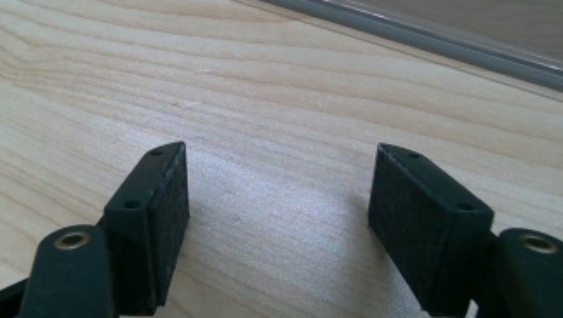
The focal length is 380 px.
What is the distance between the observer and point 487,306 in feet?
0.210

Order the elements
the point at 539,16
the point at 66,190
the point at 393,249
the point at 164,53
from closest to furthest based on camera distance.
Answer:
the point at 393,249, the point at 66,190, the point at 164,53, the point at 539,16

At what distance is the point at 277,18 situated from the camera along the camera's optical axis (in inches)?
5.83

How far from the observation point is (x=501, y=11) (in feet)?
0.513

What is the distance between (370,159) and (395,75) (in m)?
0.037

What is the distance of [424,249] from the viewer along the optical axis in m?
0.070

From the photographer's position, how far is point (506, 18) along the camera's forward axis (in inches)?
6.08

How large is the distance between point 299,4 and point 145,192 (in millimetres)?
113

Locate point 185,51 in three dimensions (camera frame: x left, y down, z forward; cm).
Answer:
(3.6, -4.0, 13.6)

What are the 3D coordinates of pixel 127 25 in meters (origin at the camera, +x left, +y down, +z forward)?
(0.059, -0.052, 0.141)

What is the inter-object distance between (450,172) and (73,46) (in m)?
0.138

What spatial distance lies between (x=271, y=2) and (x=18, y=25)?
10.0 cm

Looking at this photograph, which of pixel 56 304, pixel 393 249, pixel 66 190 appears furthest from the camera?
pixel 66 190

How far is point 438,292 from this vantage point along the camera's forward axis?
0.221 feet

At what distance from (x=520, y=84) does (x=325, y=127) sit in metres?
0.073

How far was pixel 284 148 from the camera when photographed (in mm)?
119

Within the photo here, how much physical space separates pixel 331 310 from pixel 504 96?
0.096m

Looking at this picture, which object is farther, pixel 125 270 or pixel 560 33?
pixel 560 33

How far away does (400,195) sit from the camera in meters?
0.082

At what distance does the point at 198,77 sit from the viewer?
0.131m

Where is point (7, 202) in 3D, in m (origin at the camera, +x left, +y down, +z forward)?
(0.079, 0.013, 0.103)

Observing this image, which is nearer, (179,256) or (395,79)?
(179,256)
